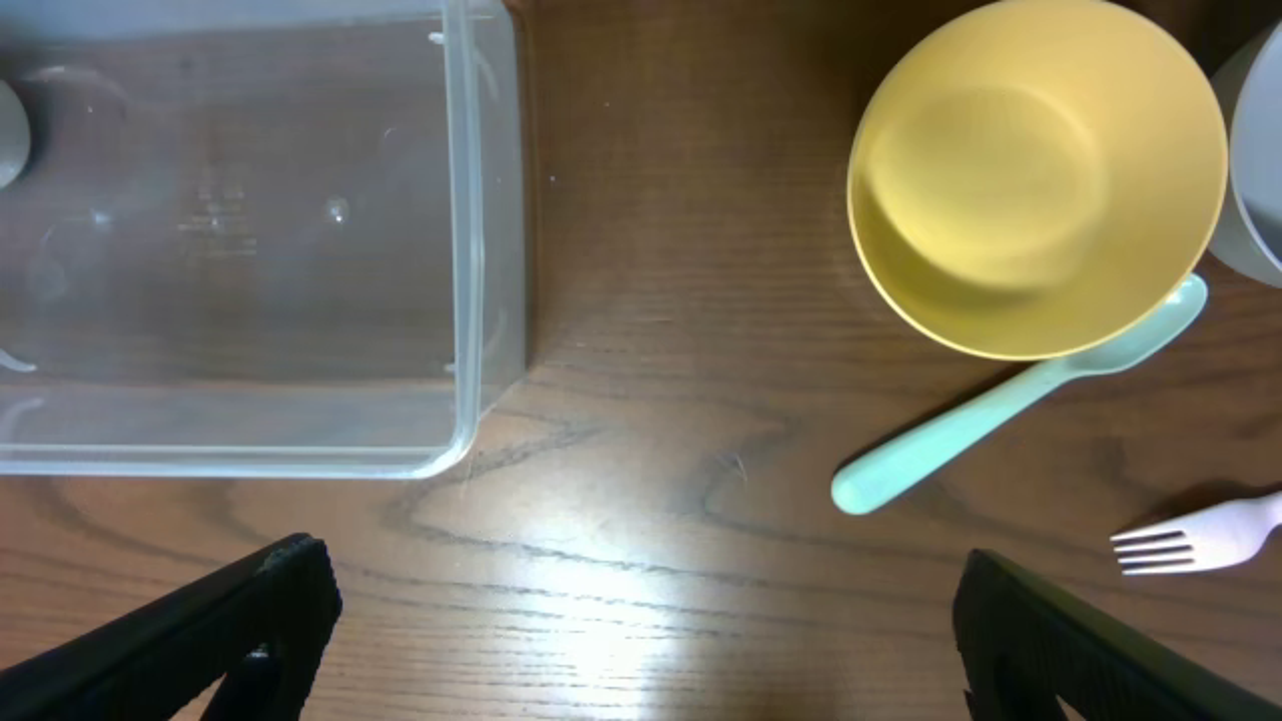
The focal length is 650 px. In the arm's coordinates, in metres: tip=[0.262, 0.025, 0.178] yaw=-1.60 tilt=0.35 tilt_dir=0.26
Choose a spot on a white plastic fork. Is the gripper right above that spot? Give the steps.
White plastic fork: pixel (1208, 539)
Going straight down, the gripper lands at: (683, 396)
Error right in the image ≈ 0.212 m
Error up in the image ≈ -0.053 m
Image right, in the arm's axes = (cos(yaw), sin(yaw)) = (cos(-1.60), sin(-1.60)) = (-0.029, -1.000)
Image up, in the arm's axes = (-sin(yaw), cos(yaw)) = (1.000, -0.029)
Move = error right * image right + error up * image up = 0.212 * (-0.029, -1.000) + (-0.053) * (1.000, -0.029) = (-0.059, -0.210) m
Goal = tip + move = (0.262, 0.025) + (-0.059, -0.210) = (0.203, -0.185) m
Distance to move = sqrt((-0.059)^2 + (-0.210)^2) = 0.218 m
Lined up (within 0.02 m)? 0.218 >= 0.02, so no
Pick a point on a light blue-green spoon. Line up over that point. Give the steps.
Light blue-green spoon: pixel (906, 459)
Going straight down, the gripper lands at: (683, 396)
Error right in the image ≈ 0.094 m
Error up in the image ≈ -0.024 m
Image right, in the arm's axes = (cos(yaw), sin(yaw)) = (cos(-1.60), sin(-1.60)) = (-0.029, -1.000)
Image up, in the arm's axes = (-sin(yaw), cos(yaw)) = (1.000, -0.029)
Move = error right * image right + error up * image up = 0.094 * (-0.029, -1.000) + (-0.024) * (1.000, -0.029) = (-0.027, -0.093) m
Goal = tip + move = (0.262, 0.025) + (-0.027, -0.093) = (0.235, -0.068) m
Distance to move = sqrt((-0.027)^2 + (-0.093)^2) = 0.097 m
Lined up to begin with (within 0.02 m)? 0.097 >= 0.02, so no
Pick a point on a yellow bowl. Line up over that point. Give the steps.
Yellow bowl: pixel (1038, 157)
Going straight down, the gripper lands at: (683, 396)
Error right in the image ≈ 0.138 m
Error up in the image ≈ 0.099 m
Image right, in the arm's axes = (cos(yaw), sin(yaw)) = (cos(-1.60), sin(-1.60)) = (-0.029, -1.000)
Image up, in the arm's axes = (-sin(yaw), cos(yaw)) = (1.000, -0.029)
Move = error right * image right + error up * image up = 0.138 * (-0.029, -1.000) + 0.099 * (1.000, -0.029) = (0.095, -0.141) m
Goal = tip + move = (0.262, 0.025) + (0.095, -0.141) = (0.357, -0.116) m
Distance to move = sqrt(0.095^2 + (-0.141)^2) = 0.170 m
Lined up to begin with (within 0.02 m)? 0.170 >= 0.02, so no
